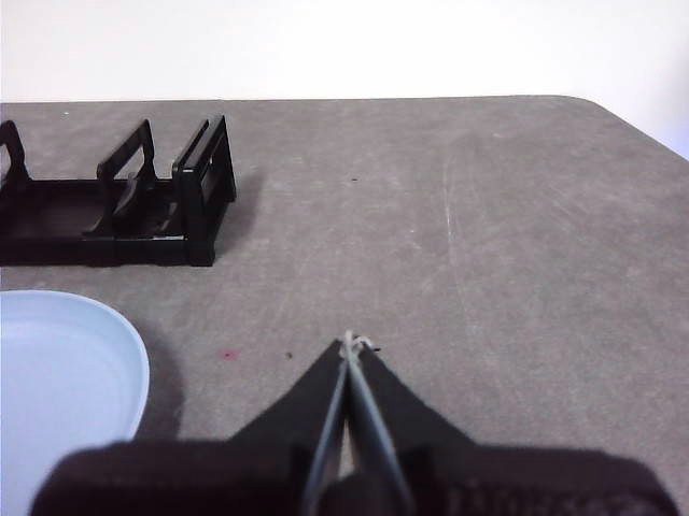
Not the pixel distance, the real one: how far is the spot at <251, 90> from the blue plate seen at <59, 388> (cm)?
54.5 cm

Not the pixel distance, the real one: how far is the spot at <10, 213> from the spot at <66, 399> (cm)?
23.5 cm

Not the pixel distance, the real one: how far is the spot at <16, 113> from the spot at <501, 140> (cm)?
64.0 cm

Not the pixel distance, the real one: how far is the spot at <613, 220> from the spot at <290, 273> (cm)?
28.3 cm

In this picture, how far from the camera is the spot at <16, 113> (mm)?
658 mm, roughly.

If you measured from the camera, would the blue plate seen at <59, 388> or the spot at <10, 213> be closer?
Closer: the blue plate seen at <59, 388>

